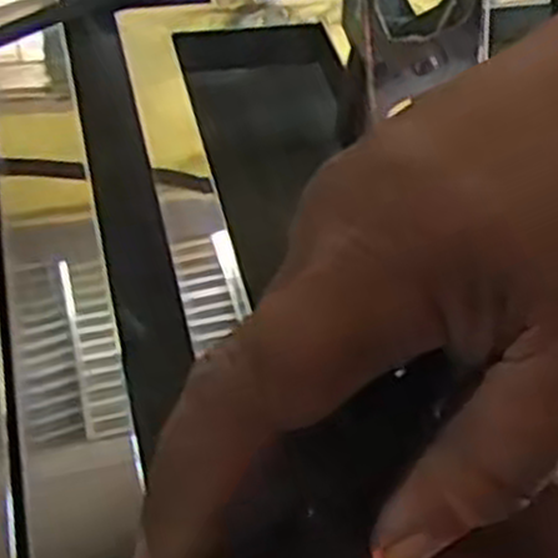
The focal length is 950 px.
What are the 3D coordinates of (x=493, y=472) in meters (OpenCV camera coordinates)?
(0.043, 0.039, 0.188)

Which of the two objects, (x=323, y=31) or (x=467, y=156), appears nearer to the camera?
(x=467, y=156)

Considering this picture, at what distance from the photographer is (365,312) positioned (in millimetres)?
172

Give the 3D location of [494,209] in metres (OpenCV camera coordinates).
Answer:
(0.040, -0.013, 0.174)

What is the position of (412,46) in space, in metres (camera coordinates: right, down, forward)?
(0.052, -0.090, 0.371)

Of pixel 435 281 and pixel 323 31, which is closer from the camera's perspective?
pixel 435 281

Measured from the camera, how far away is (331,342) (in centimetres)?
17.2

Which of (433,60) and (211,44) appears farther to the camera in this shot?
(211,44)

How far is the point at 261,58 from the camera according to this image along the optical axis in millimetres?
501

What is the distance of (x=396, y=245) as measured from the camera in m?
0.17

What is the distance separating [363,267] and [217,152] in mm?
324

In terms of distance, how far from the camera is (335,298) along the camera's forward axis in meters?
0.17

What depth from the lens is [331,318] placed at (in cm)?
17.2

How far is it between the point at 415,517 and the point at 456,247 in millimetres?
58

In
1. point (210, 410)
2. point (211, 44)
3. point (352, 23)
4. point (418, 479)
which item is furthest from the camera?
point (211, 44)

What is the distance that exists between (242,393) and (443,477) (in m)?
0.05

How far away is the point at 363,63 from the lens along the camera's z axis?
37.6 cm

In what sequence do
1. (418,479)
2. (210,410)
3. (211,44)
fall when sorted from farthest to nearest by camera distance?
(211,44) > (418,479) > (210,410)

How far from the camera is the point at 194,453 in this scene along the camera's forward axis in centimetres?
17.2

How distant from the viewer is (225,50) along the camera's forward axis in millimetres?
491

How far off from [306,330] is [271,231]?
11.11 inches

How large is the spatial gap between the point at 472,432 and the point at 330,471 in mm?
31

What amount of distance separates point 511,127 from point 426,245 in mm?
29
